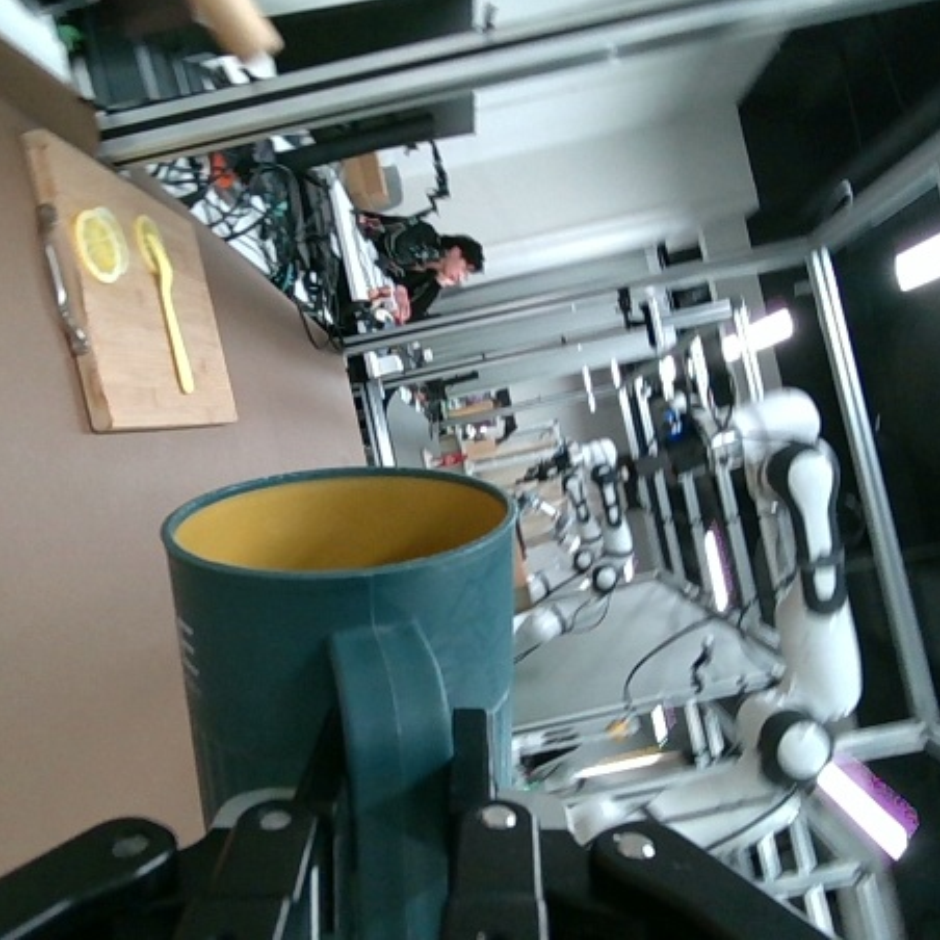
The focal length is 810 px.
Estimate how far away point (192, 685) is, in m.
0.172
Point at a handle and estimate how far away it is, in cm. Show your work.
Pixel: (387, 670)
Edge pixels: (351, 786), (445, 777)
Span in the image = √((445 - 351)² + (786 - 777)²) = 94 px
Actual span ≈ 1.6 cm
Distance from the camera = focal length × actual span / span in the image = 810 × 1.6 / 94 = 13.8 cm
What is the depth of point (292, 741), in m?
0.159
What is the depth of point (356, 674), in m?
0.144
